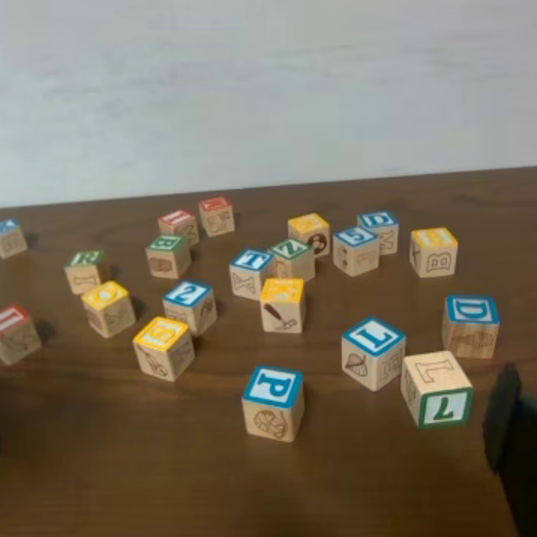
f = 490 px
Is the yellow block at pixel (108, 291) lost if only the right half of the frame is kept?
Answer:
yes
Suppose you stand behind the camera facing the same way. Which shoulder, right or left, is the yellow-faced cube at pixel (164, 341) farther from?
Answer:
right
